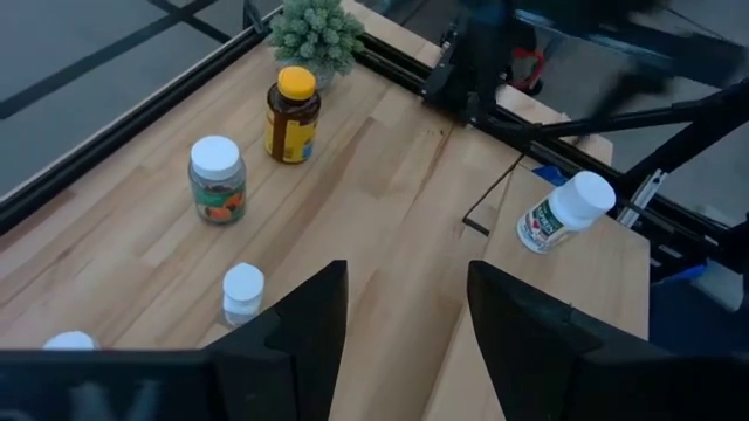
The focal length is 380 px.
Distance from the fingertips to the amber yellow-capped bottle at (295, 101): forty-three centimetres.
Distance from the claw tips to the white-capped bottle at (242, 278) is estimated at thirty-two centimetres.
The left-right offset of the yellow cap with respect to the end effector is twelve centimetres left.
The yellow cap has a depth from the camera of forty-eight centimetres.
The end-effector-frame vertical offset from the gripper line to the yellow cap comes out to six centimetres up.
